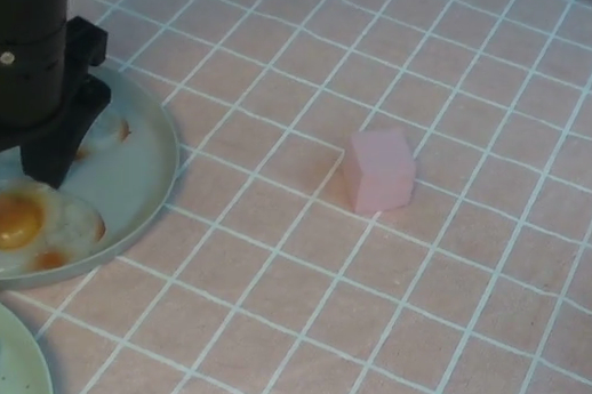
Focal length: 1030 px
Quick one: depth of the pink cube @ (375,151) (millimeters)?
Approximately 633 mm.
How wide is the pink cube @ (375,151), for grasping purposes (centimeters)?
Approximately 4.4 cm.
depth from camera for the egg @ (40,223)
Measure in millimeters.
Approximately 594 mm.
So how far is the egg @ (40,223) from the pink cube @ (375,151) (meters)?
Approximately 0.203 m.
